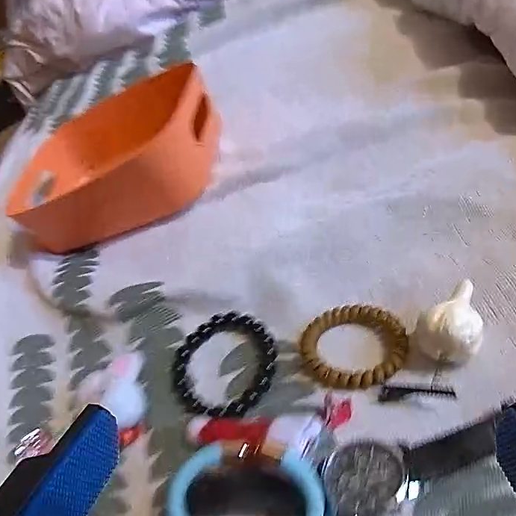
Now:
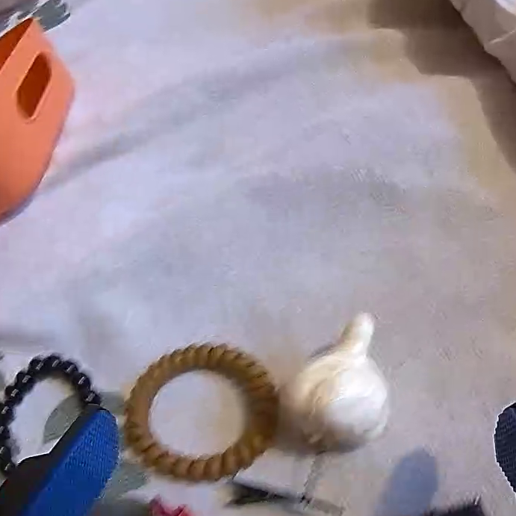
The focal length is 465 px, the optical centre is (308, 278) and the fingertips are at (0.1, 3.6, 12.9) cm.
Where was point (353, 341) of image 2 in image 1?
[462, 292]
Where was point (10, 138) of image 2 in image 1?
[184, 157]
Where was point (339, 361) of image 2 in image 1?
[455, 302]
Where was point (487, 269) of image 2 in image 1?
out of view
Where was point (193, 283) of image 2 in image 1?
[344, 265]
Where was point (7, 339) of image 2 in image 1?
[190, 301]
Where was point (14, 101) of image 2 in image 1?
[189, 128]
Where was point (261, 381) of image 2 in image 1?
[396, 327]
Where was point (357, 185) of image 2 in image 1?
[454, 206]
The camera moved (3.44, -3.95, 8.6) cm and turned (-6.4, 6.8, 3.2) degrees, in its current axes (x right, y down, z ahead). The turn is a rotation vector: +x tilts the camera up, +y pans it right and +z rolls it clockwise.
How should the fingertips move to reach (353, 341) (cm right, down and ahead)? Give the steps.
Match in image 1: (462, 292)
Lens distortion: small
Without the rotation = (462, 292) rotated by (6.4, -6.8, -3.2) degrees = (402, 233)
Parallax in y = 233 − 341 = -108 px
Pixels from centre = 233 − 278 = -45 px
Depth = (focal length × move down − pixels from centre × move ahead) ÷ parallax = (465 × (-3.95) − (-45) × 8.6) ÷ (-108) = (-1836.75 − (-387)) ÷ (-108) = -1449.75 ÷ (-108) = 13.4 cm
Right of the camera = (x − centre x) × depth ÷ focal length = (353 − 308) × 13.4 ÷ 465 = 1.3 cm
Down from the camera = (y − centre y) × depth ÷ focal length = (341 − 278) × 13.4 ÷ 465 = 1.8 cm
Offset = (right, down, depth) − fingertips = (1.3, 1.8, 13.4) − (0.1, 3.6, 12.9) = (1.2, -1.8, 0.5) cm
Would closing now pinch that exact spot? maybe
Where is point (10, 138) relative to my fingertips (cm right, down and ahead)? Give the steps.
Match in image 1: (184, 157)
Lens distortion: too large to triangulate
Depth by eye ≈ 21.4 cm
Right of the camera ≈ -16.8 cm
Down from the camera ≈ -7.9 cm
Offset = (right, down, depth) − fingertips = (-16.8, -7.9, 21.4) − (0.1, 3.6, 12.9) = (-16.9, -11.5, 8.5) cm
Would closing now pinch that exact spot? no
